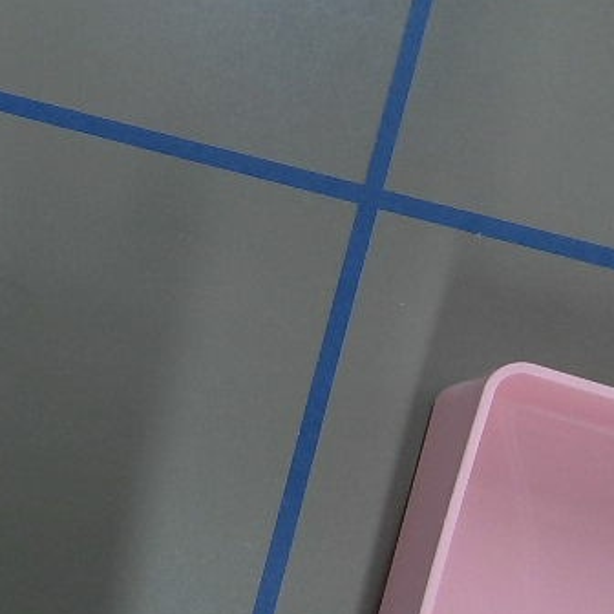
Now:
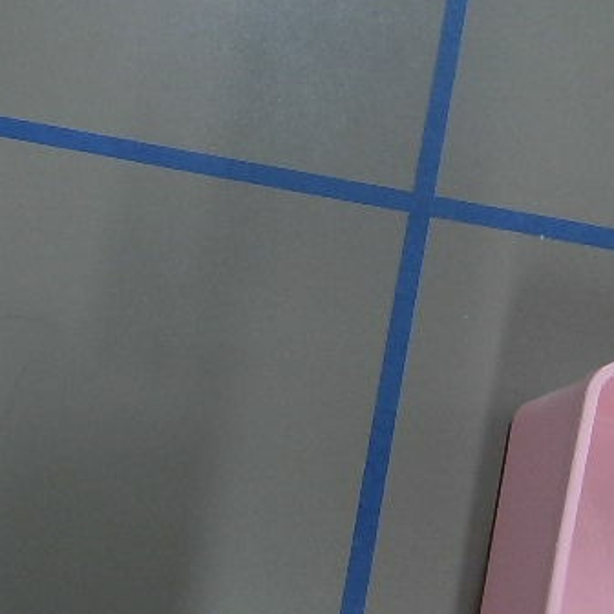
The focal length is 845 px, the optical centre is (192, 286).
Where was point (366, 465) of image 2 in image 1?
[299, 433]
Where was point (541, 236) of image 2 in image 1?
[478, 234]
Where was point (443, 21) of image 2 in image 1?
[406, 22]
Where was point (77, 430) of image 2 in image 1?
[39, 385]
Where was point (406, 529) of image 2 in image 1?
[331, 492]
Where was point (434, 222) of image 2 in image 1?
[381, 214]
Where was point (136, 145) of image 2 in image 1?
[109, 123]
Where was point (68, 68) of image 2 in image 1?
[49, 44]
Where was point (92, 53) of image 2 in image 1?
[72, 32]
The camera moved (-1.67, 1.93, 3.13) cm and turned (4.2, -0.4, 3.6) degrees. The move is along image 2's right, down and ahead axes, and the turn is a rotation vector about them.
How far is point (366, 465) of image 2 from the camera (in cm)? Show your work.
In image 1: (299, 433)
Lens distortion: small
Corrected for the turn = (299, 433) rotated by (-4.2, 0.4, -3.6) degrees = (318, 491)
Shift in x = 318 - 366 = -48 px
Pixels from centre = 318 - 192 = 126 px
Depth = (focal length × move right - pixels from centre × move ahead) / shift = (845 × (-1.67) - 126 × 3.13) / (-48) = (-1411.15 - 394.38) / (-48) = -1805.53 / (-48) = 37.6 cm
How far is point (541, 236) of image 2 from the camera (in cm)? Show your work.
In image 1: (478, 234)
Lens distortion: small
Corrected for the turn = (478, 234) rotated by (-4.2, 0.4, -3.6) degrees = (482, 278)
Shift in x = 482 - 541 = -59 px
Pixels from centre = 482 - 192 = 290 px
Depth = (focal length × move right - pixels from centre × move ahead) / shift = (845 × (-1.67) - 290 × 3.13) / (-59) = (-1411.15 - 907.7) / (-59) = -2318.85 / (-59) = 39.3 cm
